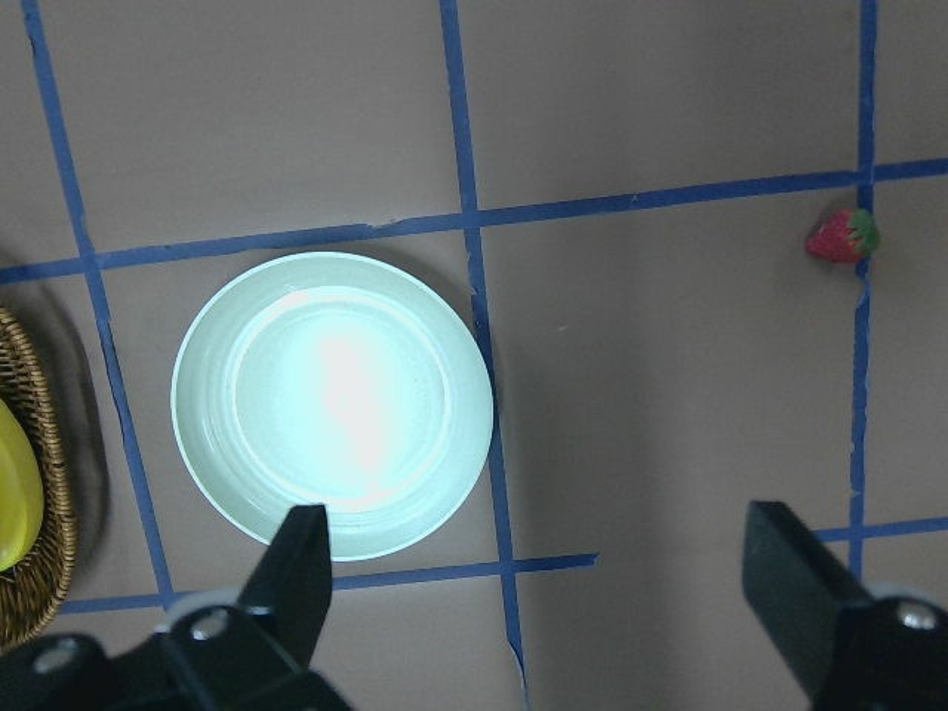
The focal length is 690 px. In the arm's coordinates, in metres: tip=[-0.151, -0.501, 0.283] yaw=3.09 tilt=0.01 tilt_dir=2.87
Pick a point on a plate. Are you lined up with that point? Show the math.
Plate: pixel (331, 385)
Where the gripper would land: (507, 321)
Offset right in the picture ≈ -0.113 m
Offset up in the picture ≈ -0.039 m
Picture right, in the arm's axes = (cos(yaw), sin(yaw)) = (cos(3.09), sin(3.09)) = (-0.999, 0.052)
Picture up, in the arm's axes = (-sin(yaw), cos(yaw)) = (-0.052, -0.999)
Move = offset right × picture right + offset up × picture up = -0.113 × (-0.999, 0.052) + (-0.039) × (-0.052, -0.999) = (0.115, 0.033) m
New position = tip + move = (-0.151, -0.501) + (0.115, 0.033) = (-0.036, -0.468) m
Distance to move = √(0.115² + 0.033²) = 0.120 m
Lined up (within 0.02 m)? 0.120 ≥ 0.02, so no
